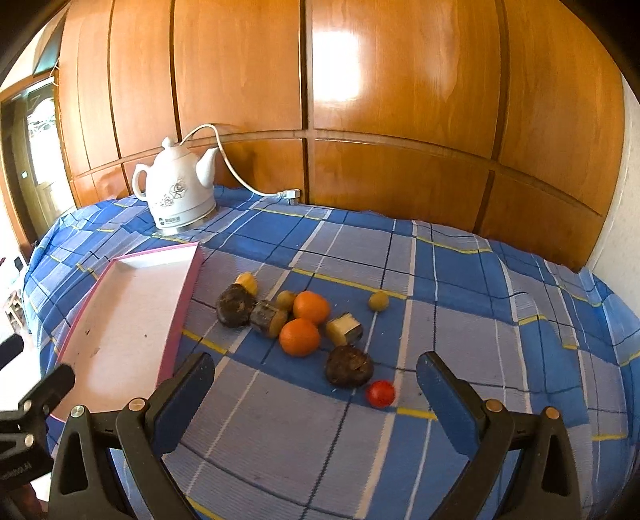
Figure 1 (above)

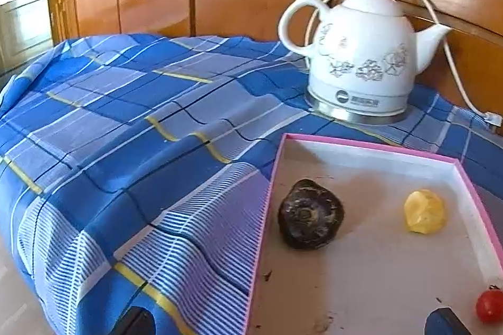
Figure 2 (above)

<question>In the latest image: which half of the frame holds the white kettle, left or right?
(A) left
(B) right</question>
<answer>(B)</answer>
